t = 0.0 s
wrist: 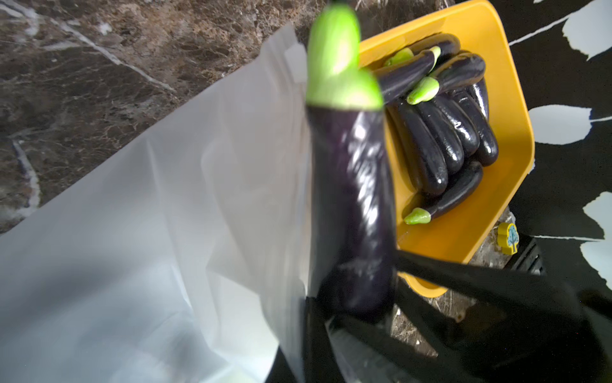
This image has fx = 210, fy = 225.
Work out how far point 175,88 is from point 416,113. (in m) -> 0.276 m.
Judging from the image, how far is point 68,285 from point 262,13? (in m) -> 0.281 m.
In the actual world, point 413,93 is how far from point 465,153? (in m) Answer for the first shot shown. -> 0.140 m.
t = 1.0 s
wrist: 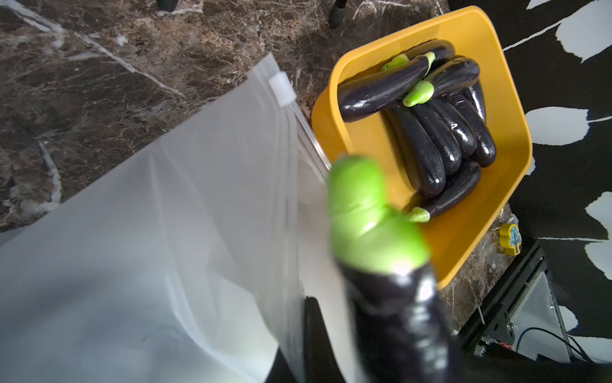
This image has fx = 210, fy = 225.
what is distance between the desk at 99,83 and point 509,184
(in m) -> 0.512 m.
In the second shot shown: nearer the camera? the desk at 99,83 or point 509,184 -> The desk at 99,83.
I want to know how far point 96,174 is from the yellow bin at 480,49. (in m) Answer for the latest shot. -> 0.527 m.
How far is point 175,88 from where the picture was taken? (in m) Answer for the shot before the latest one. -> 0.192 m.
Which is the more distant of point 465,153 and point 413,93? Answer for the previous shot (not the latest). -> Point 465,153.
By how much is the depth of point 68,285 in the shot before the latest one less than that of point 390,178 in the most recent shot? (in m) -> 0.163 m.
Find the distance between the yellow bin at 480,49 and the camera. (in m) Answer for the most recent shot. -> 0.345 m.
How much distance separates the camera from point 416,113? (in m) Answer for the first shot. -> 0.277 m.
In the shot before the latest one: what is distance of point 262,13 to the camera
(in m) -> 0.233 m.
